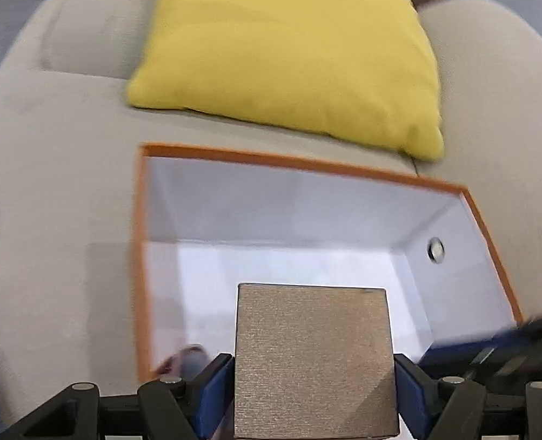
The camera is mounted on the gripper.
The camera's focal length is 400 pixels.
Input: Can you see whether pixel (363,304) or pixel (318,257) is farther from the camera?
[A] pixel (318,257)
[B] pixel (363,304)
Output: [A]
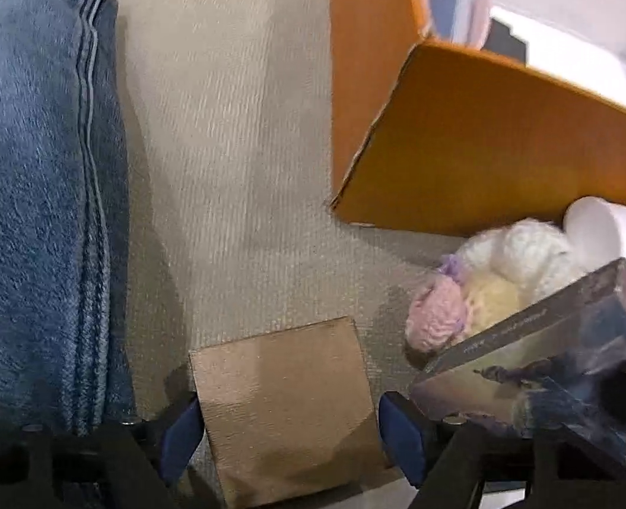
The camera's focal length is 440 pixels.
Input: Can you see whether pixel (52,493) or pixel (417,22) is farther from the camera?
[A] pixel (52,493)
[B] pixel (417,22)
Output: [B]
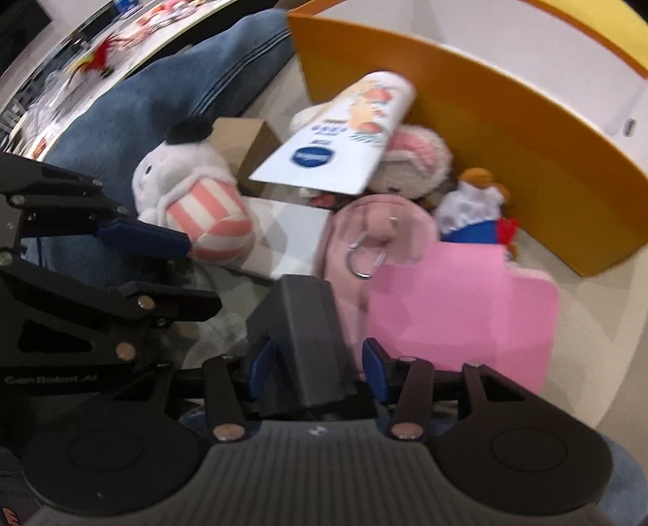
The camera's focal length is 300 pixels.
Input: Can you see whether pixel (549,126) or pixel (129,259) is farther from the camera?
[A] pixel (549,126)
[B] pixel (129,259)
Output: [B]
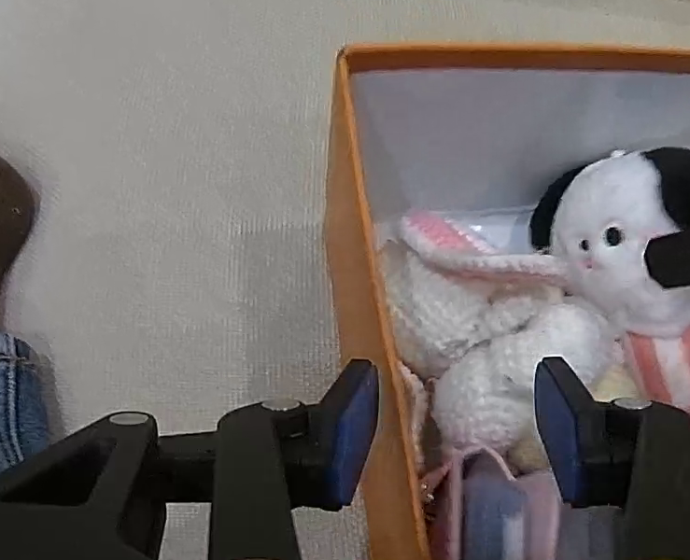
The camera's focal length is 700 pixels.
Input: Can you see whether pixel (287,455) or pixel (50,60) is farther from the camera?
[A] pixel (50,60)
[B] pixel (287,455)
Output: [A]
